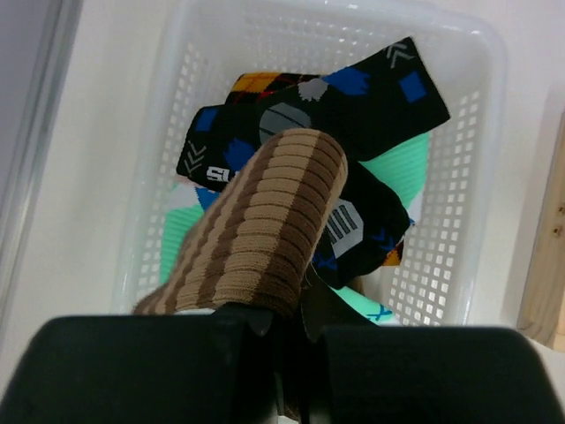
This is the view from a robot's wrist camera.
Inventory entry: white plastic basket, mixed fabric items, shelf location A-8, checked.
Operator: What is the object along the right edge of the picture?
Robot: A piece of light-coloured wood
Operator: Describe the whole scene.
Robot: A black gripper holds a brown and tan striped piece of fabric over a white plastic basket. Inside the basket are dark patterned fabric items with blue and grey designs, along with some green material. The basket sits on a pale surface, with a wooden piece to its right.
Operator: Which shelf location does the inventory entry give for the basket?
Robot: A-8
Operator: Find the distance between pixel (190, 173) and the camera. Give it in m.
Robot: 0.289 metres.
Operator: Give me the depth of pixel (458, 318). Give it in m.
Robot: 0.256 metres.
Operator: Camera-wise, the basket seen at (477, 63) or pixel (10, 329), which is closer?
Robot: The basket seen at (477, 63).
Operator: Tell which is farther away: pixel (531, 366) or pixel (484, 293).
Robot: Pixel (484, 293).
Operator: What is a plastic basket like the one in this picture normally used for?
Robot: Holding and storing items
